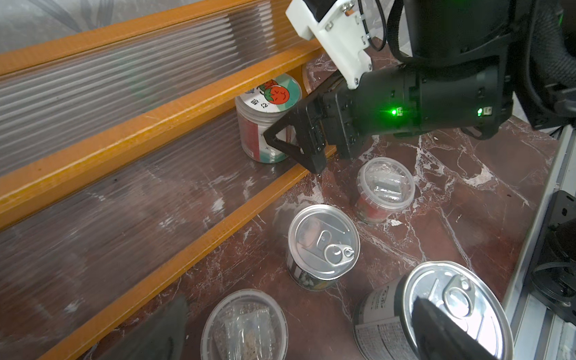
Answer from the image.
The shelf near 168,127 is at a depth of 17.9 centimetres.
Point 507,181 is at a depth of 37.6 centimetres.
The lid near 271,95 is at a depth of 28.5 centimetres.
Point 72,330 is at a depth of 23.6 centimetres.
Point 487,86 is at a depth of 15.3 centimetres.
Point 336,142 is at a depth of 21.8 centimetres.
